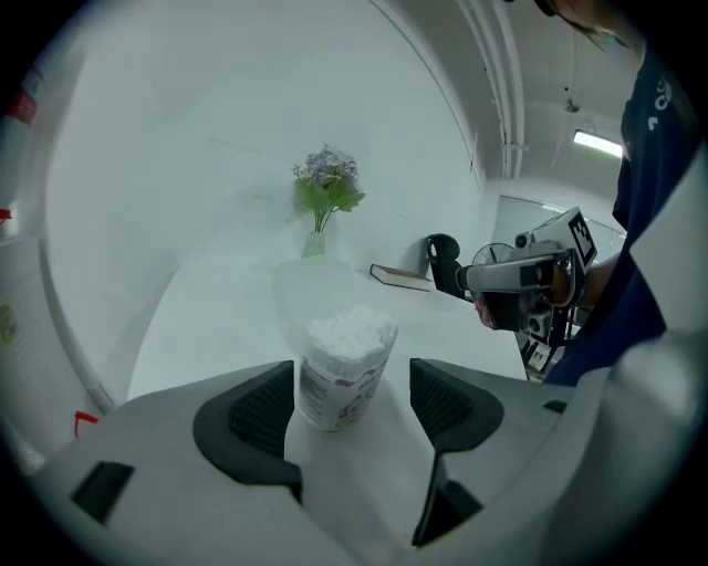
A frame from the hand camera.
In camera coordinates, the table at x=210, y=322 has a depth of 17.4 centimeters.
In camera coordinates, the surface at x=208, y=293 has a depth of 23.4 centimeters.
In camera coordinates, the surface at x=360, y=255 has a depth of 72.2 centimeters.
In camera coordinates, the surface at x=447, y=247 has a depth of 97.5 centimeters.
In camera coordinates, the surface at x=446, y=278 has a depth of 104.0 centimeters.
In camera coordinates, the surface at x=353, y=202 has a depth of 39.2 centimeters.
